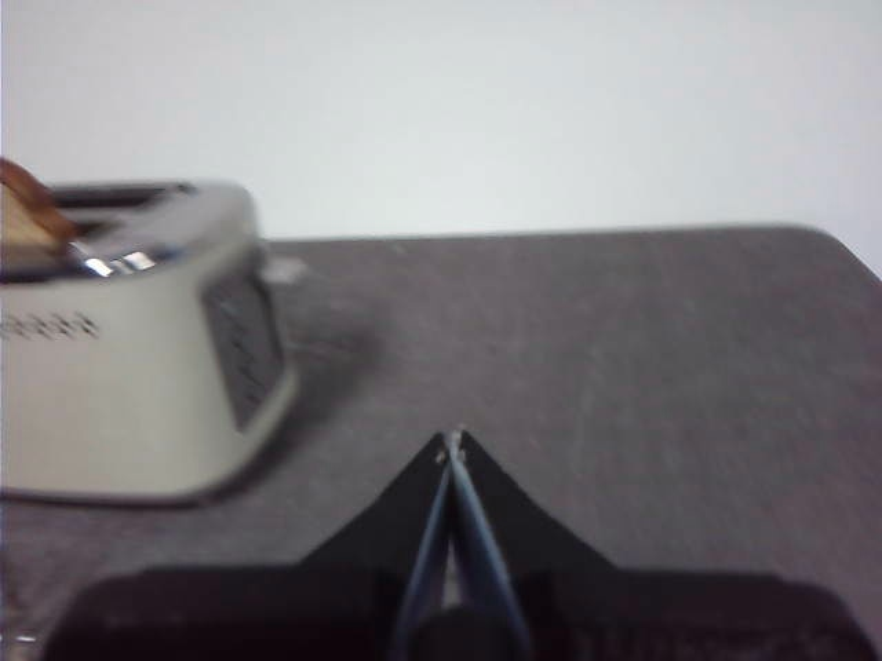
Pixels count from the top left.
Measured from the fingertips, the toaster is 28 centimeters away.
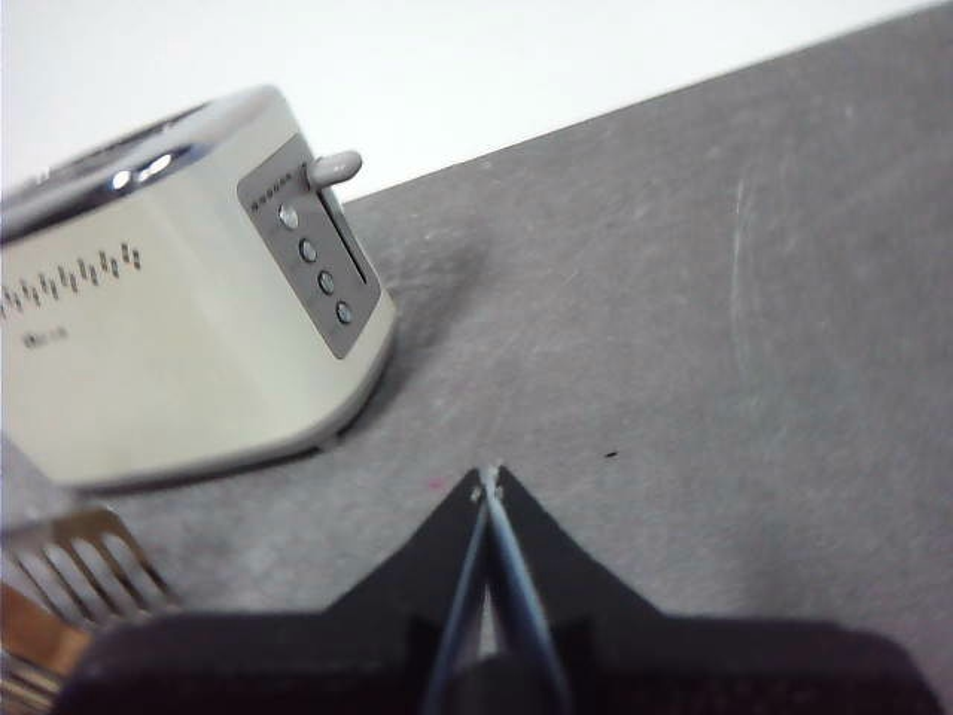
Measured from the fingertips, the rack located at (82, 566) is 31 centimeters away.
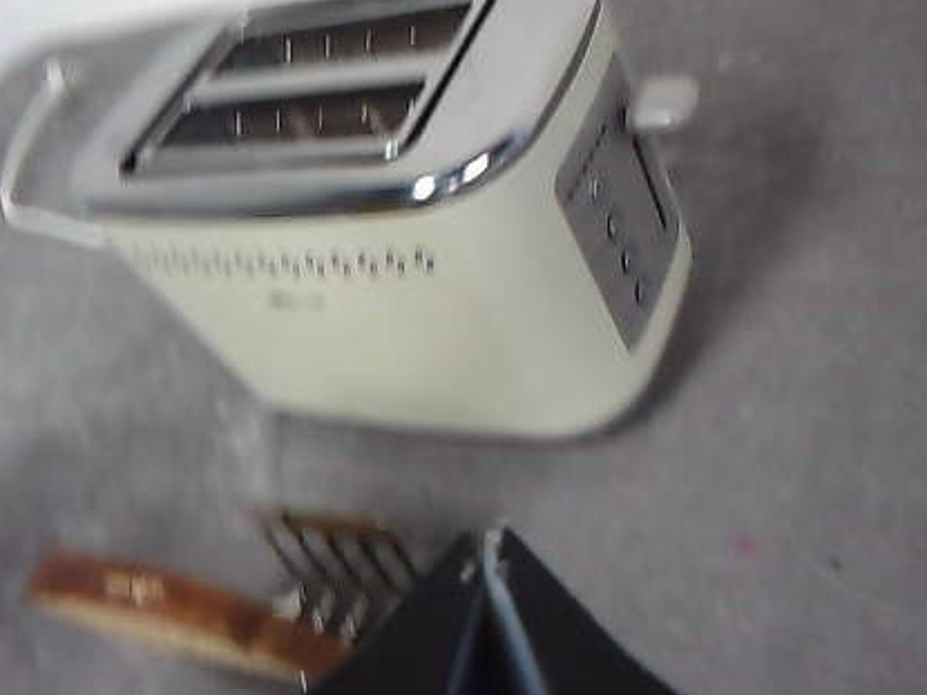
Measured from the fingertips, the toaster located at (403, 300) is 29 centimeters away.
